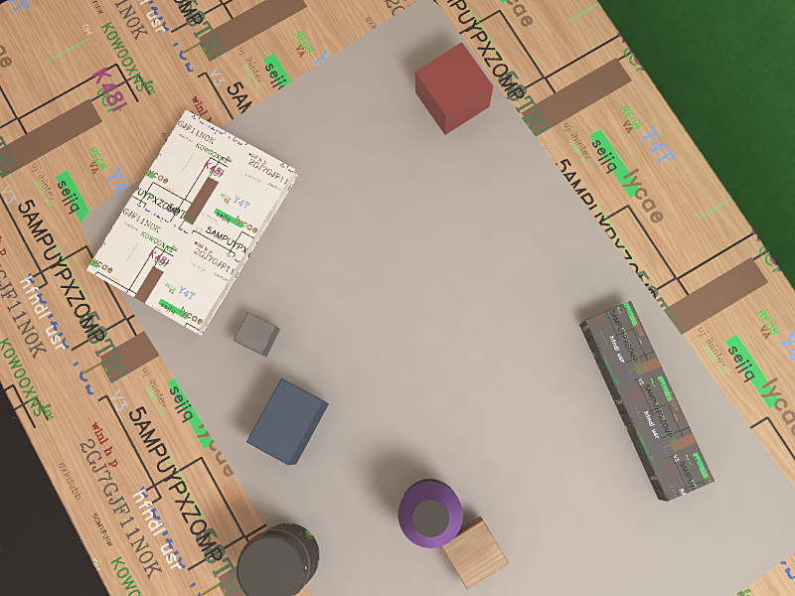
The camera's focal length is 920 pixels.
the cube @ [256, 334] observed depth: 89.2 cm
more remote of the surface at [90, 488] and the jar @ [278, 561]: The surface at [90, 488]
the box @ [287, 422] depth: 85.2 cm
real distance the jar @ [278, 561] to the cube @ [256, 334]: 22.2 cm
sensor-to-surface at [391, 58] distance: 96.7 cm
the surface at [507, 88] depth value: 95.9 cm
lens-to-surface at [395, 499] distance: 89.3 cm
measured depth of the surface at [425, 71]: 90.5 cm
